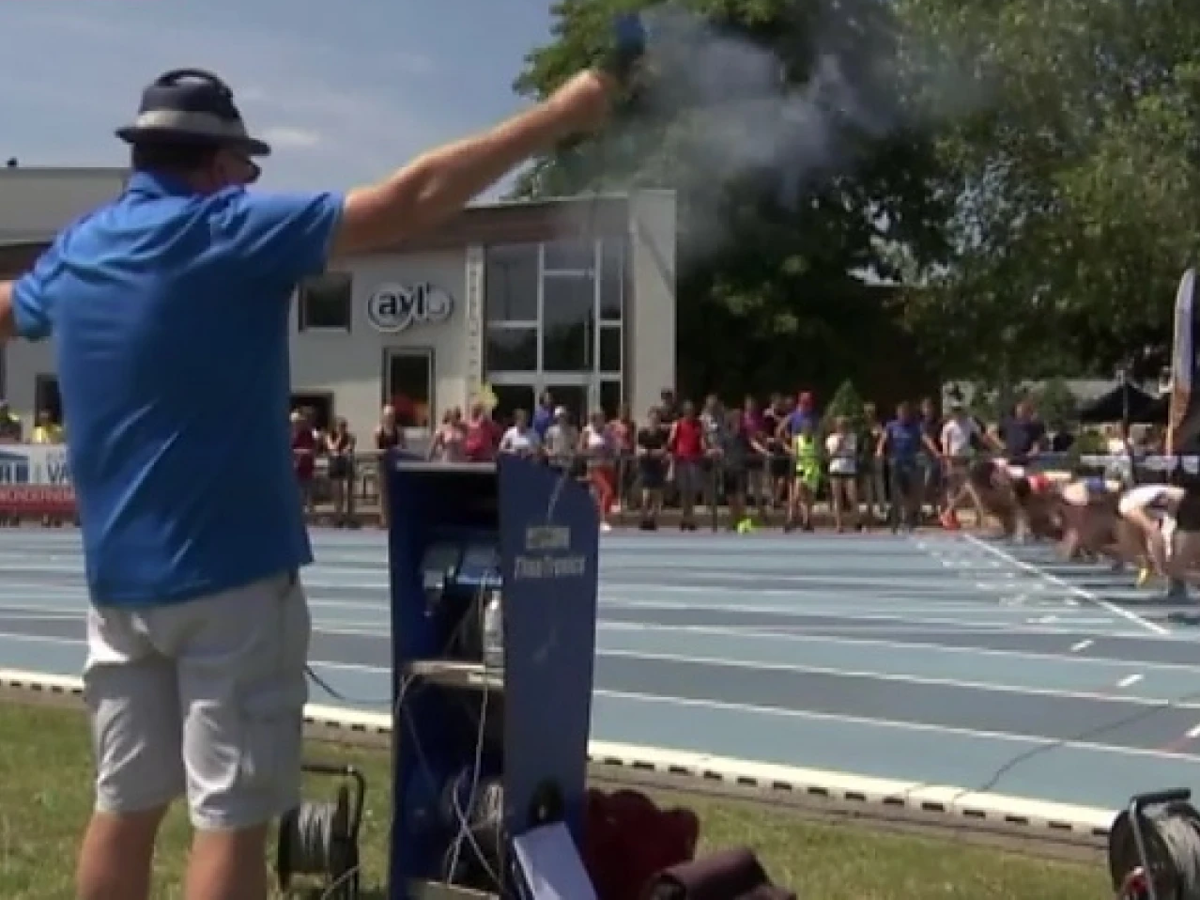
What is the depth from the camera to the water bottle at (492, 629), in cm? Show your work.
Opposite edges: (493, 591), (495, 668)
Actual size parallel to the image plane ≈ 17.5 cm
Size in pixels = √((495 − 493)² + (668 − 591)²) = 77 px
Focal length ≈ 2020 px
Depth = focal length × actual size / size in pixels = 2020 × 17.5 / 77 = 459.1 cm
